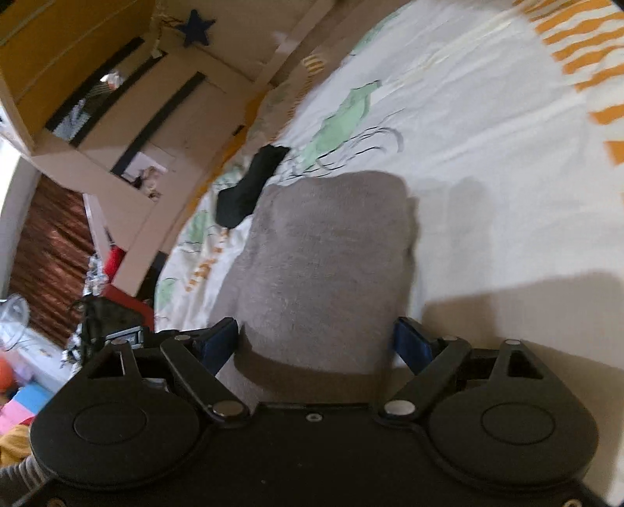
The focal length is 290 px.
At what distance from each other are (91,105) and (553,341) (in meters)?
1.629

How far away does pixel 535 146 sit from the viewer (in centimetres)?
11.0

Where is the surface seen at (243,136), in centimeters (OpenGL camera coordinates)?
(-34.0, 56.3, -125.1)

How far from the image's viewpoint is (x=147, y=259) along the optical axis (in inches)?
40.86

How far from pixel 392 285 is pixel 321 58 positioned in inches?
47.76

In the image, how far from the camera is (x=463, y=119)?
182 millimetres

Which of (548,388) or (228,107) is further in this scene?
(228,107)

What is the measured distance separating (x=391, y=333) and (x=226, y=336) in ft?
0.239

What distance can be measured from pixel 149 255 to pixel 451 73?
1165 mm

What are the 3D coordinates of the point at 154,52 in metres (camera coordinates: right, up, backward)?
(-0.847, 1.069, -1.064)

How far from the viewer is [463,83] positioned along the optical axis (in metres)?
0.202

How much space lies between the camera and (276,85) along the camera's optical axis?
1326mm

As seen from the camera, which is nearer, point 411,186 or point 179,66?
point 411,186

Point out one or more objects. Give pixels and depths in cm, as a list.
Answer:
- black garment [249,183]: 68.2 cm

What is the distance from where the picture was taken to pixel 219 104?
1.288 m

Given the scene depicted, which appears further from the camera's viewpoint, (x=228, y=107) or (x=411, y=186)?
(x=228, y=107)

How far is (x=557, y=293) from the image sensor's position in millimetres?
75

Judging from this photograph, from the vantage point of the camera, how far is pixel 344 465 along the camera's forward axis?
0.137ft
